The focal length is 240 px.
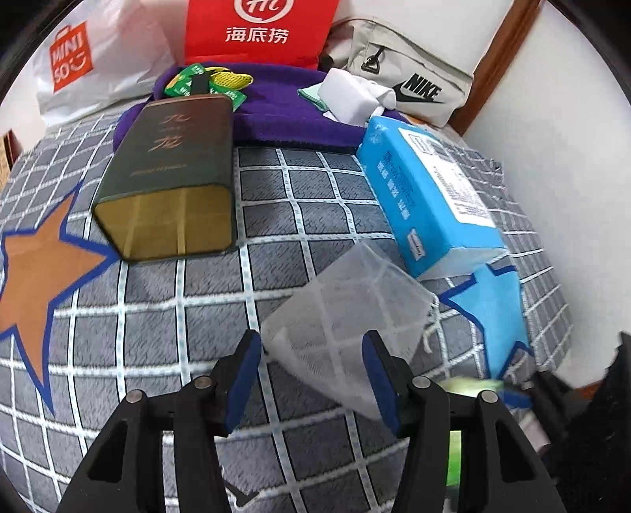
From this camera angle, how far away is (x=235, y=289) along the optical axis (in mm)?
141

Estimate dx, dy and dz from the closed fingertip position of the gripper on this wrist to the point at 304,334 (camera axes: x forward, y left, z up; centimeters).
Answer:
(0.9, 0.4, 0.0)

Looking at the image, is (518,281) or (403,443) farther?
(518,281)

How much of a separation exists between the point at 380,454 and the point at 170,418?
0.403ft

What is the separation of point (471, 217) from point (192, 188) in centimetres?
18.8

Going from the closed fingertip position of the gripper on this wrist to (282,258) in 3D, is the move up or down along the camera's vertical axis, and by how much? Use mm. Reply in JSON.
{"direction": "up", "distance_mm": 45}

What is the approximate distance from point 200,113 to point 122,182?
0.08 meters

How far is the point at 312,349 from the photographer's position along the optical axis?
0.14m

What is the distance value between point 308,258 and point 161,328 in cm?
10.5

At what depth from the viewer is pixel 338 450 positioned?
112 mm

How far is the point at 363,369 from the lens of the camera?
0.453ft

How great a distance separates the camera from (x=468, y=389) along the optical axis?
119 millimetres

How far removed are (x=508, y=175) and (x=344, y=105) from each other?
541 millimetres

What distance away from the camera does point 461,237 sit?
0.461 ft

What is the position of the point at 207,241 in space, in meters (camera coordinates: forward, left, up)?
(0.136, 0.063, 0.020)

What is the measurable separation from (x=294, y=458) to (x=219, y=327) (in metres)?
0.09

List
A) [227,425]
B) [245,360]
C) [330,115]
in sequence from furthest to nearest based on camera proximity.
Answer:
[330,115] → [245,360] → [227,425]

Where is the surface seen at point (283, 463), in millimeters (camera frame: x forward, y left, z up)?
(102, 15, -103)

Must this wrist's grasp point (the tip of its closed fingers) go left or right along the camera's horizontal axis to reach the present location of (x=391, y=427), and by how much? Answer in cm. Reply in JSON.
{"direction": "right", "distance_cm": 2.7}

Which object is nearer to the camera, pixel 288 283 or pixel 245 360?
pixel 245 360

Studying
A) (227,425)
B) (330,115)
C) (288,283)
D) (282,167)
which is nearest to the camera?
(227,425)

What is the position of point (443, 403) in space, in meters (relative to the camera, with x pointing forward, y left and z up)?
(0.062, -0.043, -0.042)

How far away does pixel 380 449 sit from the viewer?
0.12m

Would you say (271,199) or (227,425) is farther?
(271,199)

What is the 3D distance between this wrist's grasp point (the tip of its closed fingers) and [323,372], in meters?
0.02

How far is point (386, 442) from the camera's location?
120 millimetres

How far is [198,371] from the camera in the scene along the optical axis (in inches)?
4.44
